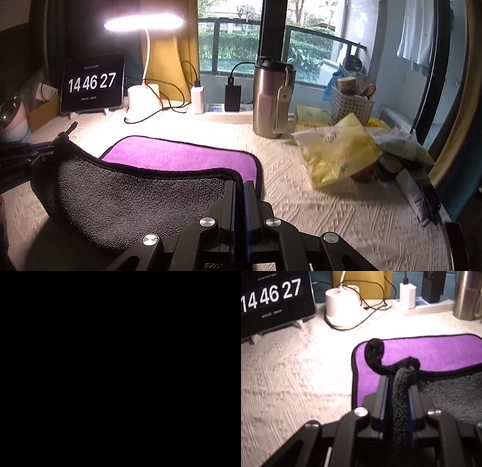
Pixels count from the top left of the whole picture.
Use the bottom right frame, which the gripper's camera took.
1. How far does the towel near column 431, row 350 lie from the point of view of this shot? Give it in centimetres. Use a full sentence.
From where the picture was taken, the towel near column 431, row 350 is about 29 cm away.
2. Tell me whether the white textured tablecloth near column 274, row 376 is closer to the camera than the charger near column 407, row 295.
yes
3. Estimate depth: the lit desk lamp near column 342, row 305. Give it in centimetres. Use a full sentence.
From the lens, the lit desk lamp near column 342, row 305 is about 38 cm away.
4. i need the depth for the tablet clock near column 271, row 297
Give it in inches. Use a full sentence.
The range from the camera to the tablet clock near column 271, row 297 is 14 in.
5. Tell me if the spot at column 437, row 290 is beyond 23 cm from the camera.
yes
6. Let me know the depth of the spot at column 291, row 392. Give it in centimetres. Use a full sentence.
Measured from the camera, the spot at column 291, row 392 is 25 cm away.
